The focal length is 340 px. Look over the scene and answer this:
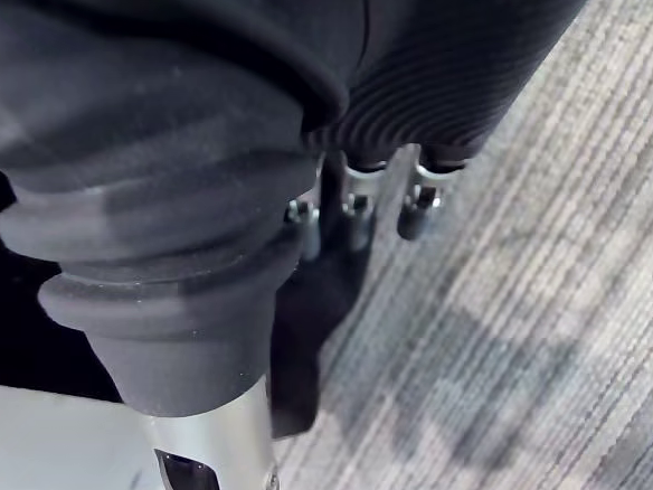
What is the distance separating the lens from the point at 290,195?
6.4 centimetres

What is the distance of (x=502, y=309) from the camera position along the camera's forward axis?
0.260m

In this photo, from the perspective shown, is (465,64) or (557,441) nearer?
(465,64)

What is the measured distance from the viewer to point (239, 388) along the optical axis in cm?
7.0

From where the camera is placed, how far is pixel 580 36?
256mm

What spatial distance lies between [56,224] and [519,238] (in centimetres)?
28.0

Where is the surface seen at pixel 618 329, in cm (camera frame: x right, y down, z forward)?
(20.2, 5.9, 23.8)

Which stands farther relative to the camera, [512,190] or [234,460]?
[512,190]

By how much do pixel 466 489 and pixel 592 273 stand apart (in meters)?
0.187

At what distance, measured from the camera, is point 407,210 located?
16.2 cm

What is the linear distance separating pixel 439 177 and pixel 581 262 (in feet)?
0.597

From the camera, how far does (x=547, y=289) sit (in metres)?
0.252

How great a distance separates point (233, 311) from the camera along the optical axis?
2.37 inches

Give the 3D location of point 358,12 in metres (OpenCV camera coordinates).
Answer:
(0.005, -0.035, 0.053)

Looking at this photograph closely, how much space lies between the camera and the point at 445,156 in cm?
11.2

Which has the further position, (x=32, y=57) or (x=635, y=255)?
(x=635, y=255)
